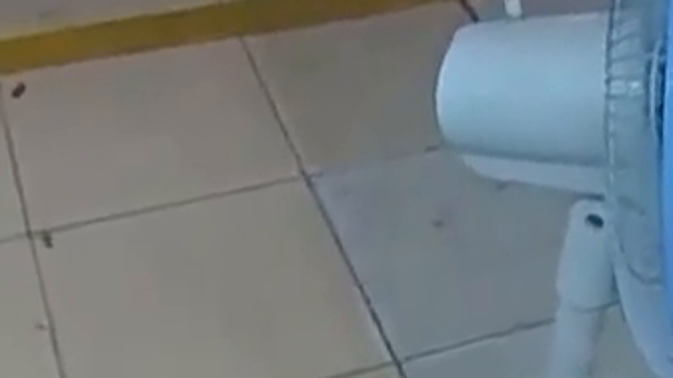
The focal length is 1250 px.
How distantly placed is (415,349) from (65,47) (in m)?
0.860

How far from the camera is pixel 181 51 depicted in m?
2.317

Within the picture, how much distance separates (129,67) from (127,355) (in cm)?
87.3

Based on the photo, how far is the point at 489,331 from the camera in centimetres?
166.8

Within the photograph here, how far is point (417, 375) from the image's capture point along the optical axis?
5.606 ft

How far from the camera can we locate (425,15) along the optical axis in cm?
228.4

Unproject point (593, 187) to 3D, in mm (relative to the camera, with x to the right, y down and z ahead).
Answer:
(189, -2, 909)

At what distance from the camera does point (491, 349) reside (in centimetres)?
167.6

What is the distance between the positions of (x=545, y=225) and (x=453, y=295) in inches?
6.78

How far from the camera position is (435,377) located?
1.717 metres

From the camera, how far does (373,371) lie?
160.4cm

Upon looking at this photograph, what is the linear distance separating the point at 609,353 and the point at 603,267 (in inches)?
18.84

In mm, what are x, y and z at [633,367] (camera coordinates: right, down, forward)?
(344, 207, 1420)

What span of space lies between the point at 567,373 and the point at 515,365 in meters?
0.587

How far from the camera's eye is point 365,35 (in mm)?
2311

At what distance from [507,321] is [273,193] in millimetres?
400

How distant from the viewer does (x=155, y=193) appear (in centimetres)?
184.2

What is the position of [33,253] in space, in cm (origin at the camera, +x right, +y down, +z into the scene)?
(-41.3, 9.0, 179.9)
